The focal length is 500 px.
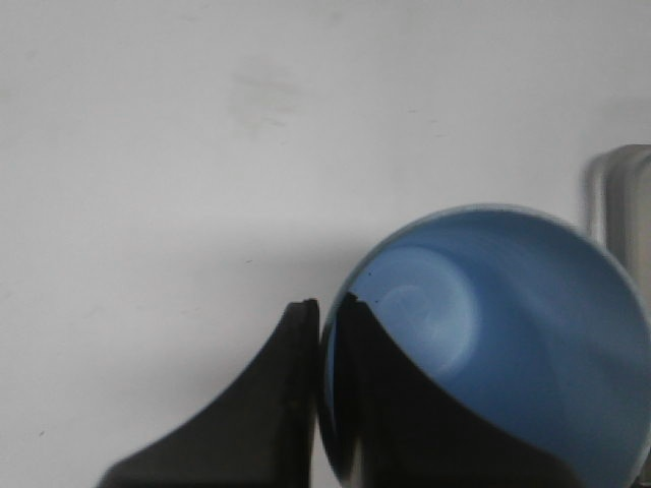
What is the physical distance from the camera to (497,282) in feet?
0.59

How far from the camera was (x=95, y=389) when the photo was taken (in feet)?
0.82

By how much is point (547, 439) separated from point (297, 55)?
0.22 meters

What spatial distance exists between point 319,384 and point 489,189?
0.21 m

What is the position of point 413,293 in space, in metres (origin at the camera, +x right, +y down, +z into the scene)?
(0.034, 0.028, 0.193)

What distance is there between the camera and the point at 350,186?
275 mm

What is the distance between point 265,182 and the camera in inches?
10.64

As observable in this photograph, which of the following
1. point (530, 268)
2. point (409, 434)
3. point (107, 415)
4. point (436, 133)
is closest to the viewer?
point (409, 434)

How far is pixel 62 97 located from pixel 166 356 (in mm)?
144

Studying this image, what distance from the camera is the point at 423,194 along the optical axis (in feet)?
0.92

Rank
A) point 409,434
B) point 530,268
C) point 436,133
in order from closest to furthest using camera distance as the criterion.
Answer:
1. point 409,434
2. point 530,268
3. point 436,133

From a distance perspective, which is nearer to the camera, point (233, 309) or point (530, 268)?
point (530, 268)

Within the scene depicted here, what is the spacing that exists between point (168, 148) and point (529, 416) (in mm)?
208

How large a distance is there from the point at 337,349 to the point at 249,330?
163 mm

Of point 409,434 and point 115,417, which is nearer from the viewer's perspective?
point 409,434

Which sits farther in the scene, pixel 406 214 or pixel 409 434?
pixel 406 214

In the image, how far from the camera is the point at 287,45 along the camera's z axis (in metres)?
0.28

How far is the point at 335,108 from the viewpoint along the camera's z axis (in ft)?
0.91

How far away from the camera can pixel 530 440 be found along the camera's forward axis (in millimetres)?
157

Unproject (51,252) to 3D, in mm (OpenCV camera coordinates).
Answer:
(-139, 16, 254)

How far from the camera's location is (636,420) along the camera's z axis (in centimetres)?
13.8

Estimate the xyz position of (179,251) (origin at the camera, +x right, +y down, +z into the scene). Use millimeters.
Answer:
(-77, 16, 262)
